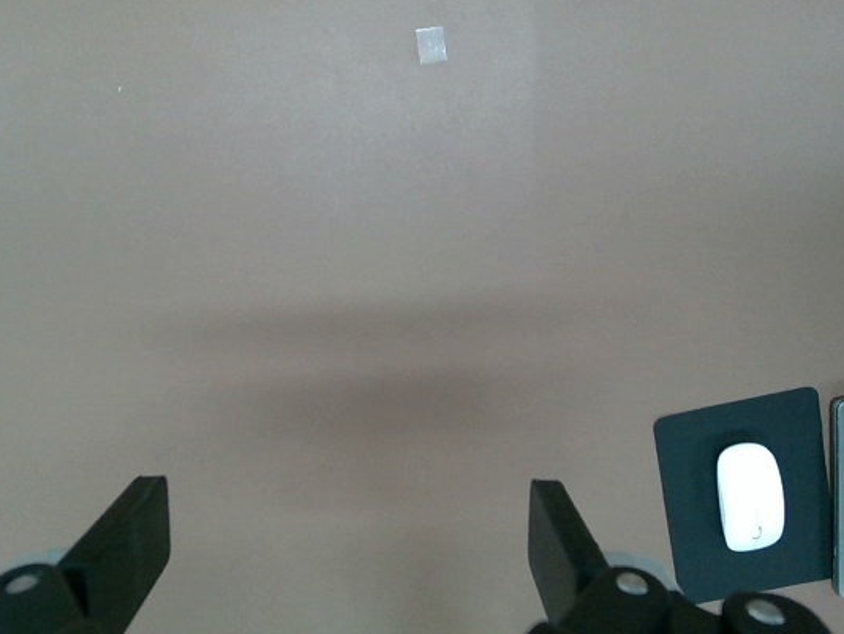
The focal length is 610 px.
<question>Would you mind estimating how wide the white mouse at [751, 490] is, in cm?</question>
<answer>roughly 6.0 cm</answer>
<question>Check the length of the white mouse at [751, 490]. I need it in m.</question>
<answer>roughly 0.107 m</answer>
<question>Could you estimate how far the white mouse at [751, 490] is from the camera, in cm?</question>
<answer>roughly 57.6 cm</answer>
